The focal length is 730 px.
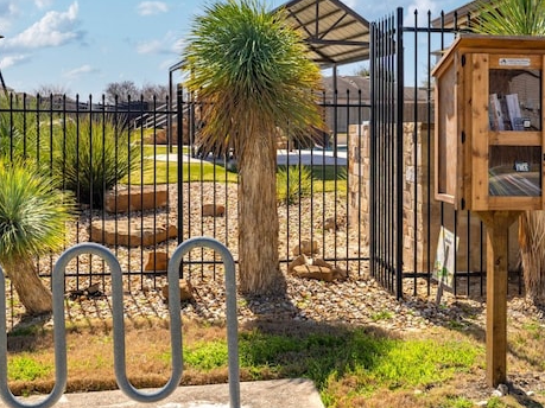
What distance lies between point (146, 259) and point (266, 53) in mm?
2996

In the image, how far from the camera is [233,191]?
12915mm

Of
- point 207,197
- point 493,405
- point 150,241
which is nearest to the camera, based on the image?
point 493,405

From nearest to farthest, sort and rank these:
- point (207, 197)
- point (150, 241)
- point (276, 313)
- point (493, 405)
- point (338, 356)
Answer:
point (493, 405) → point (338, 356) → point (276, 313) → point (150, 241) → point (207, 197)

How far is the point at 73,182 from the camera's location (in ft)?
37.2

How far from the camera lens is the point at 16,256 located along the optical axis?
20.1 ft

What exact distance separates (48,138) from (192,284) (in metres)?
5.09

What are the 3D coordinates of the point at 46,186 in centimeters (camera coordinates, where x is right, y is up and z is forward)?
(-204, 16, 674)

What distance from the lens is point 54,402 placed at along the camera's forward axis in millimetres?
3742

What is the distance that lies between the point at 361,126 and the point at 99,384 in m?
5.90

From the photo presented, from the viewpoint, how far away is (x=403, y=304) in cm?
654

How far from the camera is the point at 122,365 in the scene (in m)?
3.80

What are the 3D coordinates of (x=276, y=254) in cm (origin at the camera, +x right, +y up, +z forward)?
(3, -48, 693)

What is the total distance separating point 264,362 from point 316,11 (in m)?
12.2

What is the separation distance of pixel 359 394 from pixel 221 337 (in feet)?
5.03

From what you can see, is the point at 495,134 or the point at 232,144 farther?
the point at 232,144

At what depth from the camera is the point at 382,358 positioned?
16.0 ft

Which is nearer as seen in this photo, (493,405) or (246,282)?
(493,405)

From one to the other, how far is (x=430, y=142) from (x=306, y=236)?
306 centimetres

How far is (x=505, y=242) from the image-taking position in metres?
4.32

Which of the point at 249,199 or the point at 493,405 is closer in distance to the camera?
the point at 493,405

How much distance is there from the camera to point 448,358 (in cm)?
488

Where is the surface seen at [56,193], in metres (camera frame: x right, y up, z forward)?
(-1.95, 0.09, 6.73)
